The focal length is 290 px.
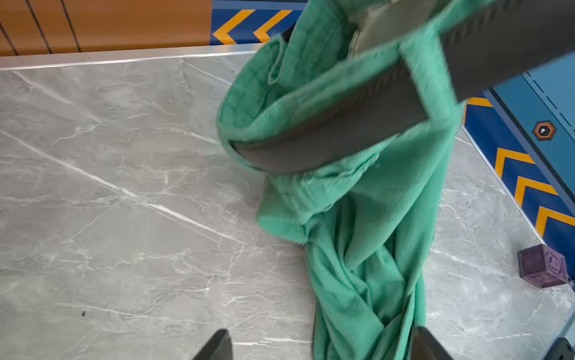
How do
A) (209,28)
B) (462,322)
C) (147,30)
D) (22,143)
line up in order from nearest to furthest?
1. (22,143)
2. (462,322)
3. (147,30)
4. (209,28)

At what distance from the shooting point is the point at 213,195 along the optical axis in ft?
1.414

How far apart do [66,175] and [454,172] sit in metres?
0.681

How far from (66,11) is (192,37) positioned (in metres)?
0.176

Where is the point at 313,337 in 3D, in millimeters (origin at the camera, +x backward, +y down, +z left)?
(-383, 196, -36)

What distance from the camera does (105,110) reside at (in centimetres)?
44.3

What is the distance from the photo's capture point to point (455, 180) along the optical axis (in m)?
0.592

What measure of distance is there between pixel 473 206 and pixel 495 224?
0.203ft

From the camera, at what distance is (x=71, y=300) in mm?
340

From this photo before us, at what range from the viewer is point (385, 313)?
0.343 m

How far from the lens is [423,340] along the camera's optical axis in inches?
3.54

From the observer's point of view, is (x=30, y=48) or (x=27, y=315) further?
(x=30, y=48)

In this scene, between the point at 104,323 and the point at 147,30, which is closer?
the point at 104,323

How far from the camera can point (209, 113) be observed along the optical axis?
0.490m

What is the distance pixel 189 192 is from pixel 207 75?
208mm

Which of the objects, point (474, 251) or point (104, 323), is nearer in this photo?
point (104, 323)

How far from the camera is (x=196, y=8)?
0.509m

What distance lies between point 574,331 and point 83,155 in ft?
2.960

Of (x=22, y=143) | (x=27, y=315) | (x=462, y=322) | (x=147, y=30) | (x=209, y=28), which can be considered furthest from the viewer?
(x=209, y=28)

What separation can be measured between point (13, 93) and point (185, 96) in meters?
0.202

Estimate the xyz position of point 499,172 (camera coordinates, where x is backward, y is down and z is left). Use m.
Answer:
(-0.710, -0.018, -0.574)

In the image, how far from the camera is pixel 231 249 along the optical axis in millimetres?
405

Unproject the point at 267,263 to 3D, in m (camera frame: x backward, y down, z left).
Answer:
(-0.409, 0.109, 0.026)
